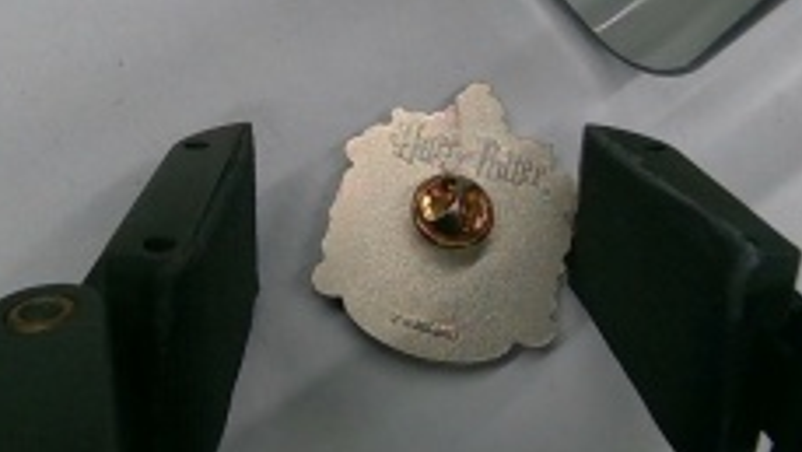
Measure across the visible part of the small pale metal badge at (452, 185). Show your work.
Actual size ≈ 3.9 cm
Opposite edges: (426, 355), (467, 88)
Size in pixels = √((467 - 426)² + (355 - 88)²) = 270 px
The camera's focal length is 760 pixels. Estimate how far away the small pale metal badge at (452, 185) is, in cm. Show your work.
Depth = focal length × actual size / size in pixels = 760 × 3.9 / 270 = 11.0 cm
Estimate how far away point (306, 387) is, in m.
0.107
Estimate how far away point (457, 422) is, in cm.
10.5
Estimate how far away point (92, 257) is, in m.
0.111
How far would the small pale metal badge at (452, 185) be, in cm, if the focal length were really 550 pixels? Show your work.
Depth = focal length × actual size / size in pixels = 550 × 3.9 / 270 = 7.9 cm
